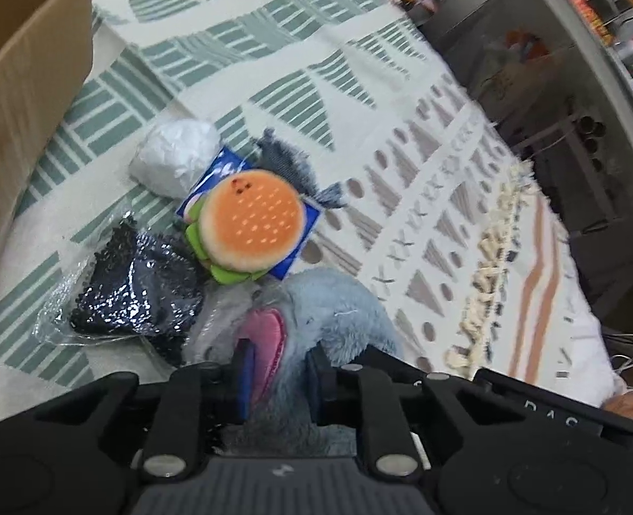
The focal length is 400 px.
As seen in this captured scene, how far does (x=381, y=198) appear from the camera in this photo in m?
0.328

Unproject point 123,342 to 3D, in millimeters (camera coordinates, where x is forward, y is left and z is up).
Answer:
(181, 97, -43)

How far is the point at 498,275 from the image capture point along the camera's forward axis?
0.395 metres

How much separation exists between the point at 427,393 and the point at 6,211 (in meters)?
0.190

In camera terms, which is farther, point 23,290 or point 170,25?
point 170,25

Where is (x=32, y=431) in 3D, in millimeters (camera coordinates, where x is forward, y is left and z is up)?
(56, 54, -34)

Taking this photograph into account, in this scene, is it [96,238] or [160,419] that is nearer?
[160,419]

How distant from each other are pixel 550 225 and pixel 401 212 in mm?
314

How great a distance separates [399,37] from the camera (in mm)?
440

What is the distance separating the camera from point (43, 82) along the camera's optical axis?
137 millimetres

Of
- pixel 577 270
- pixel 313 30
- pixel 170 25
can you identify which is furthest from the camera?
pixel 577 270

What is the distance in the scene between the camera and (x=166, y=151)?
0.194 m

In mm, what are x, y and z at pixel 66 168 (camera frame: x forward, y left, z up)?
(188, 141, 51)

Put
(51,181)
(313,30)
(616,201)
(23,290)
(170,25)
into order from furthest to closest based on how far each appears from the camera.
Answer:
(616,201), (313,30), (170,25), (51,181), (23,290)

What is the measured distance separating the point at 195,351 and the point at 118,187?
0.341 ft

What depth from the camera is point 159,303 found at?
0.172m

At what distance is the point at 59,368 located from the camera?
0.516 feet

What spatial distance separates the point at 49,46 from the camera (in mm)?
127

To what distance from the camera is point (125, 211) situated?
0.200 meters

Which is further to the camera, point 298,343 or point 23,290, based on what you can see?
point 23,290

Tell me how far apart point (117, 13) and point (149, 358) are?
260 mm

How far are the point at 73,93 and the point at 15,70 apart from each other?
0.075 m

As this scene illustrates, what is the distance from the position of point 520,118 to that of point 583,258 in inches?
15.46
